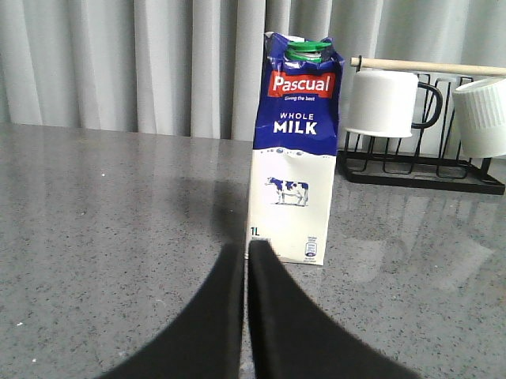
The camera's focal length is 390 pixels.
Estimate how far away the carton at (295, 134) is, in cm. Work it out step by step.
Physical size: about 19.2 cm
Endpoints: (283, 260), (305, 39)
Size in pixels = sqrt((305 - 283)^2 + (260 - 39)^2) = 222 px
Depth = focal length * physical size / size in pixels = 390 * 19.2 / 222 = 33.7 cm
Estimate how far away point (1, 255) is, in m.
0.341
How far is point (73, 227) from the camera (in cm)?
39.7
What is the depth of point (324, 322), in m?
0.073
